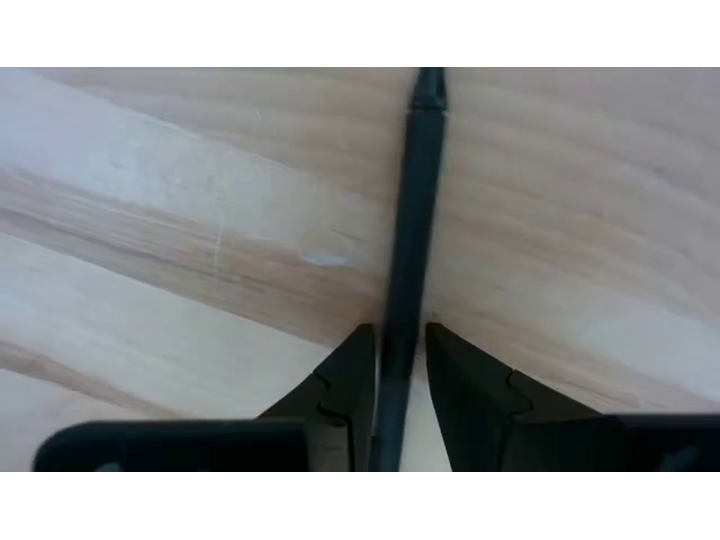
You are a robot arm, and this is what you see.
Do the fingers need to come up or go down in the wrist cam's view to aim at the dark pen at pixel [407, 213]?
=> up
